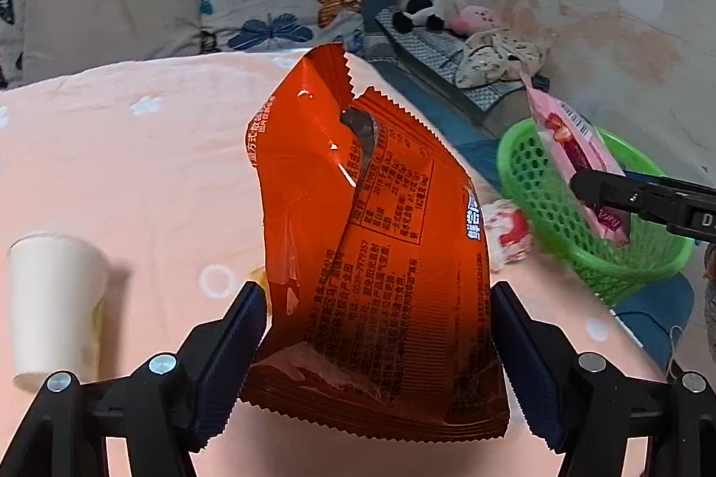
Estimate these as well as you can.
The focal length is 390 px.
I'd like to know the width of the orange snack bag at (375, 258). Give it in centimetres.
roughly 7 centimetres
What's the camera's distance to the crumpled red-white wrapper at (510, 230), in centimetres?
Roughly 29 centimetres from the viewpoint.
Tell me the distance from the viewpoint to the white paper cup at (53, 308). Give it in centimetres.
The camera is 14 centimetres from the white paper cup at (53, 308).
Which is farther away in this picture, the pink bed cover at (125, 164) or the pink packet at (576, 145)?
I'd go with the pink bed cover.
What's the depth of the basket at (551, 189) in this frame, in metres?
That's 0.54 metres.
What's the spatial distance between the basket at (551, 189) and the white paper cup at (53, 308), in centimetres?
About 59 centimetres, straight-line.
